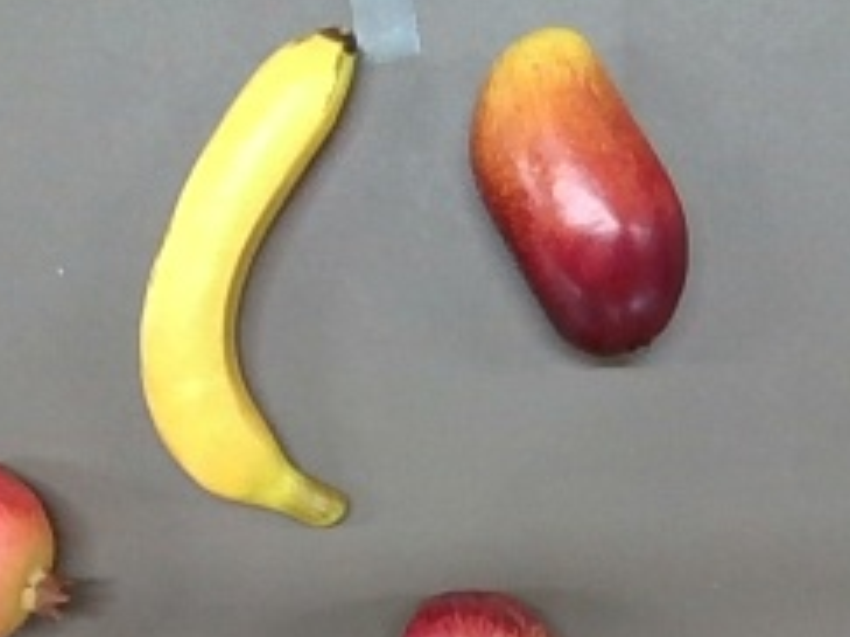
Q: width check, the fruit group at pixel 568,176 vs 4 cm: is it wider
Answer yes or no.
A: Yes
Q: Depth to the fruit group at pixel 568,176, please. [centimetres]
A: 47.8 cm
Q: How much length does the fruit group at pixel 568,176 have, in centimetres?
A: 11.7 cm
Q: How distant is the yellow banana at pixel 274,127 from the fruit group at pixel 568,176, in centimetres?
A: 11.2 cm
